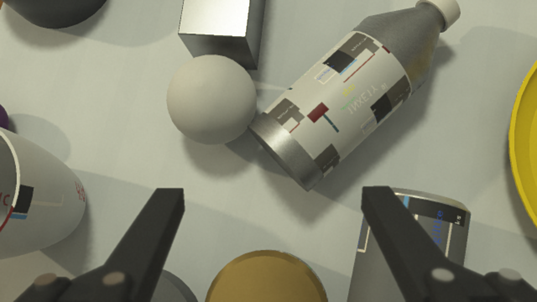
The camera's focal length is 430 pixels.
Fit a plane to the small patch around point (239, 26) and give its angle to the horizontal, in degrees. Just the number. 0
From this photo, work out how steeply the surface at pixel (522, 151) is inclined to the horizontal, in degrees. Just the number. 33
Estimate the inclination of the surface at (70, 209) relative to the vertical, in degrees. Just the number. 10
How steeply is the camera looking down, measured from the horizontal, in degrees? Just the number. 76
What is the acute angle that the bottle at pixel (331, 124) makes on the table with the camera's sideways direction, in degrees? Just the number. 42
